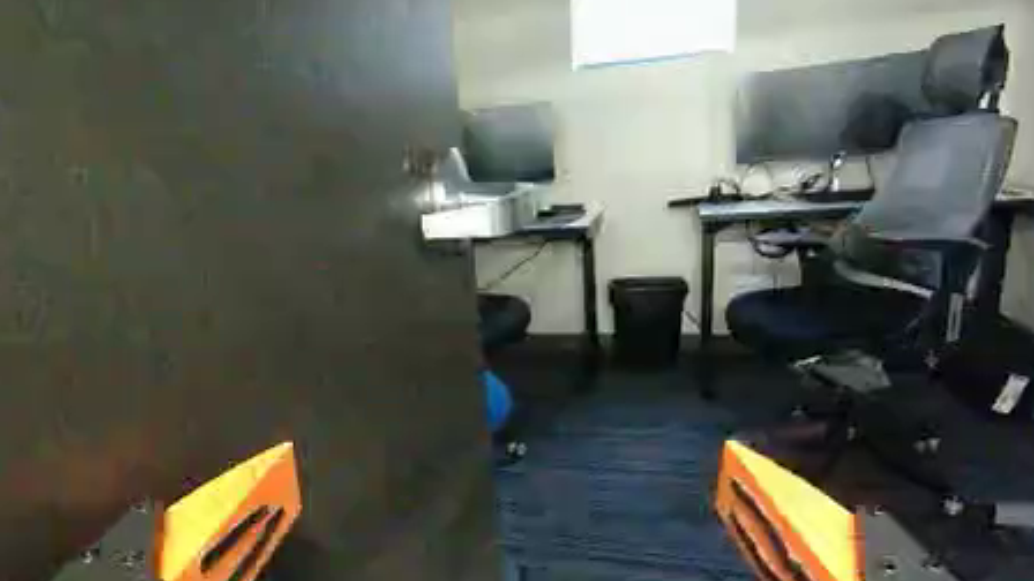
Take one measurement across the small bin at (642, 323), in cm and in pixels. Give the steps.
Actual span ≈ 31.6 cm
Opposite edges: (615, 323), (682, 323)
Span in pixels = 682 - 615 = 67 px
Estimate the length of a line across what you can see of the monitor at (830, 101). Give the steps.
Actual span ≈ 34.3 cm
Opposite edges: (826, 65), (837, 150)
Span in pixels = sqrt((837 - 826)^2 + (150 - 65)^2) = 86 px
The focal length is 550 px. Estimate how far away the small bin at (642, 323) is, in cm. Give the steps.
Distance from the camera = focal length * actual span / span in pixels = 550 * 31.6 / 67 = 259.4 cm
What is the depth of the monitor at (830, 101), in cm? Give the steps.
Distance from the camera = focal length * actual span / span in pixels = 550 * 34.3 / 86 = 219.4 cm
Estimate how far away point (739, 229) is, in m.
2.582
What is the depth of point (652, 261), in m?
2.771
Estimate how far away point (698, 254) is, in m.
2.699
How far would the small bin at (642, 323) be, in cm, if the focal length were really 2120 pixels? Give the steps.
Distance from the camera = focal length * actual span / span in pixels = 2120 * 31.6 / 67 = 999.9 cm
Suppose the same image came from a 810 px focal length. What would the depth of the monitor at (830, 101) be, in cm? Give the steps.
Distance from the camera = focal length * actual span / span in pixels = 810 * 34.3 / 86 = 323.1 cm
